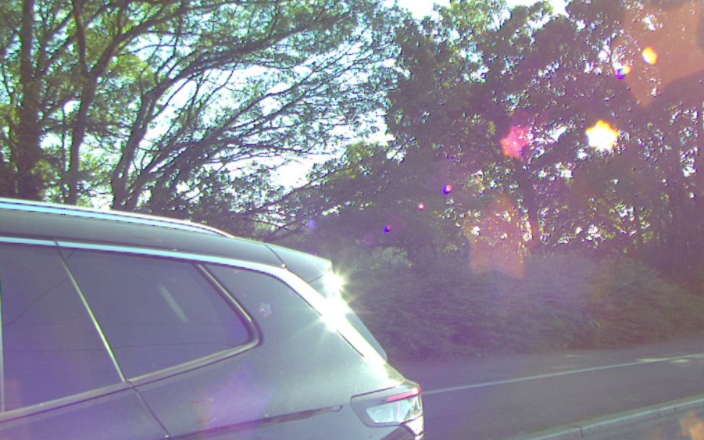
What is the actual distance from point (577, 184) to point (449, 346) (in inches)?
377

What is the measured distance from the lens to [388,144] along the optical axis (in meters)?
15.4

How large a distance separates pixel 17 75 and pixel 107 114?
1473 mm

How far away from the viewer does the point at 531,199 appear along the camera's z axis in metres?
24.7

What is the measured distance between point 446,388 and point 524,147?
14456mm

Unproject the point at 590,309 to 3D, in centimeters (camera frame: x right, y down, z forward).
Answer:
(448, 162, 1477)

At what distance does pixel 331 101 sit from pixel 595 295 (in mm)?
6386

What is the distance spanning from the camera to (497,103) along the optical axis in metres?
21.6

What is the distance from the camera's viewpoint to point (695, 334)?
56.3 feet

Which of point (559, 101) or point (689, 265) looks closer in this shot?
point (689, 265)

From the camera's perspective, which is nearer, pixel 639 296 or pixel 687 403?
pixel 687 403

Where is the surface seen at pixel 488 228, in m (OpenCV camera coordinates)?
(4.08, 0.27, 23.41)

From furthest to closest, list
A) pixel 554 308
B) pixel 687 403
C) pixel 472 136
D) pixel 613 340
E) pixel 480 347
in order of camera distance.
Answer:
pixel 472 136
pixel 613 340
pixel 554 308
pixel 480 347
pixel 687 403

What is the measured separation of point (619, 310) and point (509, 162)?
7914 mm

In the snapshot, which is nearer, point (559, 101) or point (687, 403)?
point (687, 403)

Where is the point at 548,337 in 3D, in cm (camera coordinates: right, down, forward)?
(344, 198, 1362)

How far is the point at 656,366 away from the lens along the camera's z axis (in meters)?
11.3

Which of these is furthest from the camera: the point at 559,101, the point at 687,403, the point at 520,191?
the point at 559,101

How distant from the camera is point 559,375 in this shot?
1002 cm

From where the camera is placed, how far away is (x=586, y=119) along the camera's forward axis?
2045 cm

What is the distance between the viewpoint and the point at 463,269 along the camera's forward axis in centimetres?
1303

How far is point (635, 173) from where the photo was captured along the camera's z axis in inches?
731

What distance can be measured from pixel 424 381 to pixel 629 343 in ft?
24.3
